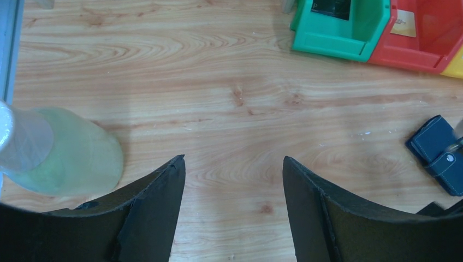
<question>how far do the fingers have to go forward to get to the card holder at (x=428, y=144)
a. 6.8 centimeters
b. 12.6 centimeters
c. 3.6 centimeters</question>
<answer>b</answer>
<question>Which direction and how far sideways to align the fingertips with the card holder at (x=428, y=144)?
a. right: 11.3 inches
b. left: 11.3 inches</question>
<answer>a</answer>
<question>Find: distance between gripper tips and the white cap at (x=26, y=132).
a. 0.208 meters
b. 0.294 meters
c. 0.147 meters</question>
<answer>c</answer>
